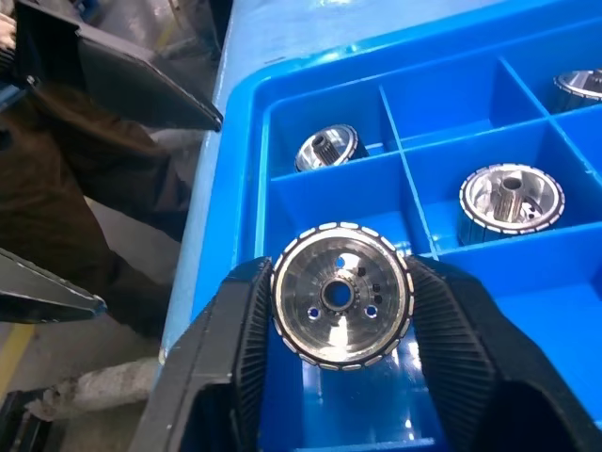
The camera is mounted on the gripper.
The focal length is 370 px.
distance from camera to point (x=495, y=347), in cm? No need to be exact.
6 cm.

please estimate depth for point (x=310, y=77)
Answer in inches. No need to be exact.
7 in.

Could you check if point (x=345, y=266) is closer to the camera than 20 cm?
Yes.

